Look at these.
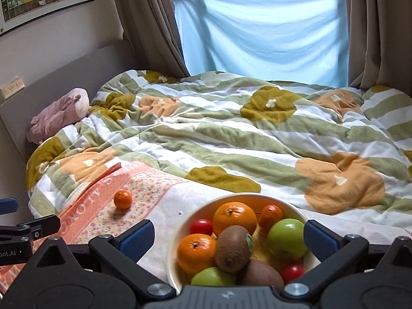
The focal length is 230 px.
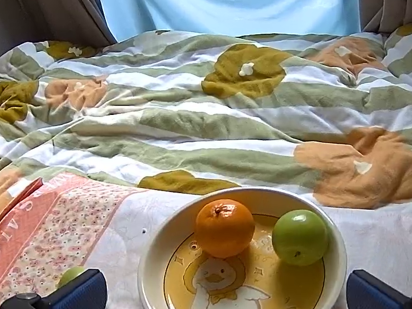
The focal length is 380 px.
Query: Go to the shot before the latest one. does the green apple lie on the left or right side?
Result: right
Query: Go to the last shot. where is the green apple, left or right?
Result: right
